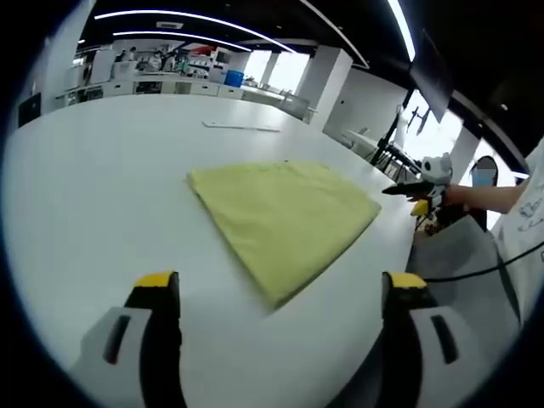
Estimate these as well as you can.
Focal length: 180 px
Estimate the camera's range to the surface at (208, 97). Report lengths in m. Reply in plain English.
The camera is separated from the surface at (208, 97) by 0.872 m.
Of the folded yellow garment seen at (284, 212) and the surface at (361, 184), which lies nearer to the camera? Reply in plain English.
In the depth comparison of the folded yellow garment seen at (284, 212) and the surface at (361, 184), the closer one is the folded yellow garment seen at (284, 212).
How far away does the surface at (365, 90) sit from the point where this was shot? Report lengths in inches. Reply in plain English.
The range from the camera to the surface at (365, 90) is 163.5 in.
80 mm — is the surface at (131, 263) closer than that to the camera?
No
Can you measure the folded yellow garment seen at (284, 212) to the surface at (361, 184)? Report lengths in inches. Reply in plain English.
Measured in 3D, the distance from the folded yellow garment seen at (284, 212) to the surface at (361, 184) is 13.9 in.
